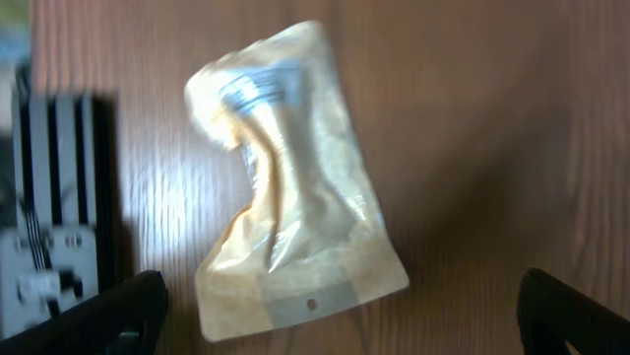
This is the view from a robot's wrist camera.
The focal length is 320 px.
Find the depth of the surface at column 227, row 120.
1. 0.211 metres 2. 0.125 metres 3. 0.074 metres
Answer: 1
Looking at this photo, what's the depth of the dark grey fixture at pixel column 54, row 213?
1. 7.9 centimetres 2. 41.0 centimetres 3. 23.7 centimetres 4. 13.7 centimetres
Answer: 3
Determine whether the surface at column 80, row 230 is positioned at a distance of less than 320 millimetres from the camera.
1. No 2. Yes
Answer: 2
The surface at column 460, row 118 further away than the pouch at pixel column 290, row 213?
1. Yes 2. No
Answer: 1
